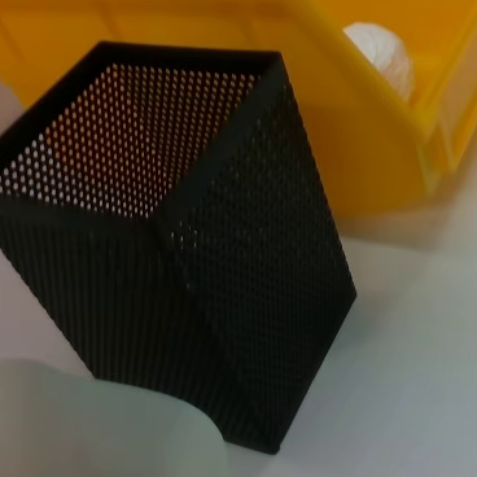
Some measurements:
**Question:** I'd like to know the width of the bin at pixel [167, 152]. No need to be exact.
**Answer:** 10 cm

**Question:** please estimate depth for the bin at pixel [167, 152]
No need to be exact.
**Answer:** 29 cm

